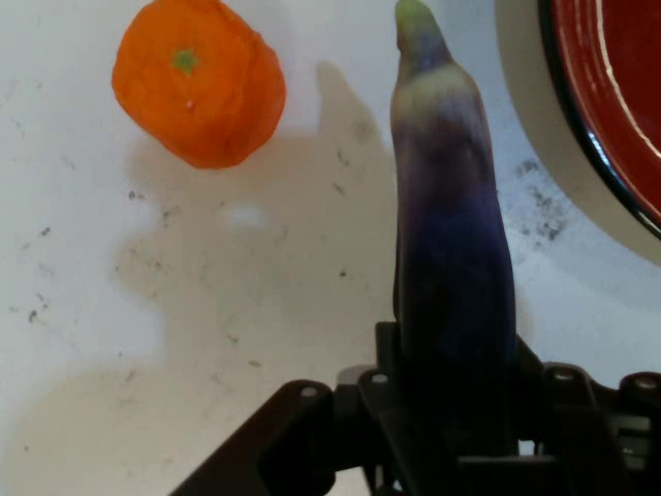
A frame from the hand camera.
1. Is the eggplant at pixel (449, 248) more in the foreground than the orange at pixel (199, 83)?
yep
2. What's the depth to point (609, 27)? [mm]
around 255 mm
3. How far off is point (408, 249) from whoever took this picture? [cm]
around 15.7 cm
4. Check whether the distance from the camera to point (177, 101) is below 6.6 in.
nope
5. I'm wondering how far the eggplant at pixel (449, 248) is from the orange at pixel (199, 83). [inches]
around 4.7 in
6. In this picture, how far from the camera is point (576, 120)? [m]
around 0.233 m
